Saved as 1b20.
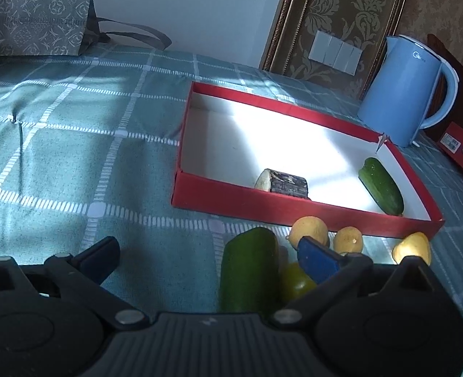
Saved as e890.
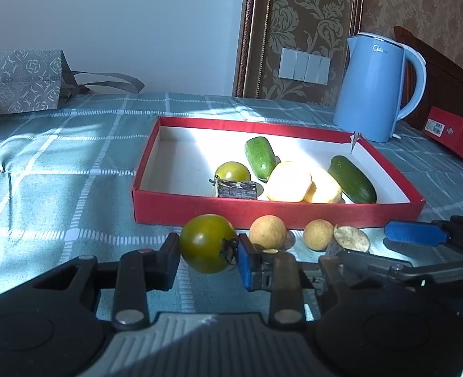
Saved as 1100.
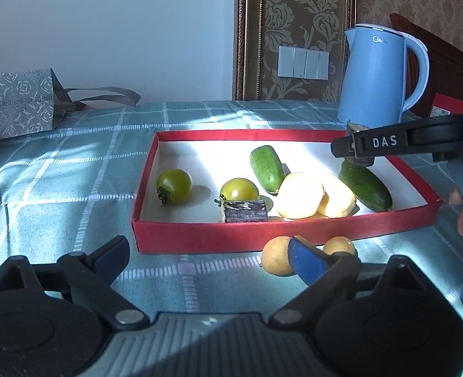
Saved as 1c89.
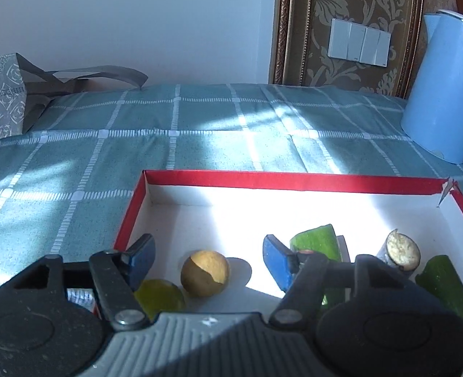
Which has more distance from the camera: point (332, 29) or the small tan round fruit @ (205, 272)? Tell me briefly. My answer is point (332, 29).
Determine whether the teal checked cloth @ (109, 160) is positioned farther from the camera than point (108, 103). no
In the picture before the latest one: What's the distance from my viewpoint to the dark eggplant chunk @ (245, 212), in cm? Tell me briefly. 20.2 centimetres from the camera.
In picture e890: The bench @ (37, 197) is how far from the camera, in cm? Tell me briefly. That's 21.5 centimetres.
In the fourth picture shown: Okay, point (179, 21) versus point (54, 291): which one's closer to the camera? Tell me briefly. Closer: point (54, 291)
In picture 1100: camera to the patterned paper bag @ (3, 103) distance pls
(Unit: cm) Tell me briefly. Maybe 34.8 centimetres.
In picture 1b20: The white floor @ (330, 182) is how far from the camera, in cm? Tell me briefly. Depth: 29.1 centimetres.
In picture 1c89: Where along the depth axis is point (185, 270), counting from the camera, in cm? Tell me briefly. That's 15.5 centimetres.
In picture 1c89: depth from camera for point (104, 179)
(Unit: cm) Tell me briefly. Roughly 24.5 centimetres.
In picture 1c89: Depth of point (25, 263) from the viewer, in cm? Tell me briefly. The camera is 15.8 centimetres from point (25, 263).
